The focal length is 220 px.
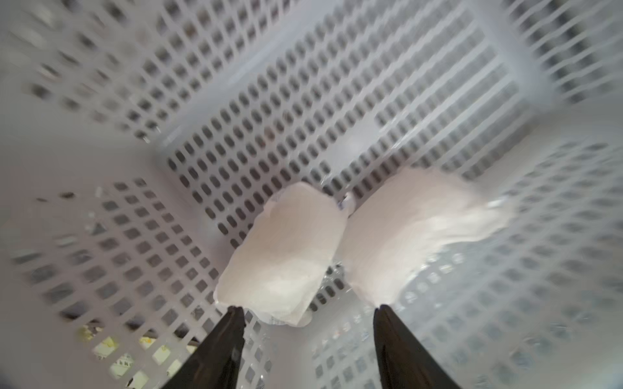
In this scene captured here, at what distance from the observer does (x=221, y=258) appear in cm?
18.6

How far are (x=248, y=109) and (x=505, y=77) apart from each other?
8.12 inches

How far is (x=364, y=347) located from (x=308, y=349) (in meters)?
0.052

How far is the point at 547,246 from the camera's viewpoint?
0.420 feet

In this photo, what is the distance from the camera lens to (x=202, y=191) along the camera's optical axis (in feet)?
0.594

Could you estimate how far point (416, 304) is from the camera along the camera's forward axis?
0.156 m

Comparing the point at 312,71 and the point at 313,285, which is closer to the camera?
the point at 313,285

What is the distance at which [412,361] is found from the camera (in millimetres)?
64

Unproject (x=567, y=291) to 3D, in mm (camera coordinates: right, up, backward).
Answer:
(131, -47, -110)

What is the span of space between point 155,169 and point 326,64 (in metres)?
0.157

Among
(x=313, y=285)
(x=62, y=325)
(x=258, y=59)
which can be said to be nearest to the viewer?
(x=62, y=325)

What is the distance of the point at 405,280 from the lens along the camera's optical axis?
0.442ft

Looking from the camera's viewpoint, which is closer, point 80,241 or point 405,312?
point 80,241

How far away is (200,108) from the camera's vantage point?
6.89 inches

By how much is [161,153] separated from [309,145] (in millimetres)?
121

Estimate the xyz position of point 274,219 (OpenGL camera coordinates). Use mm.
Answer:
(-23, -17, -147)

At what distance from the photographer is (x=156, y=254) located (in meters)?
0.146
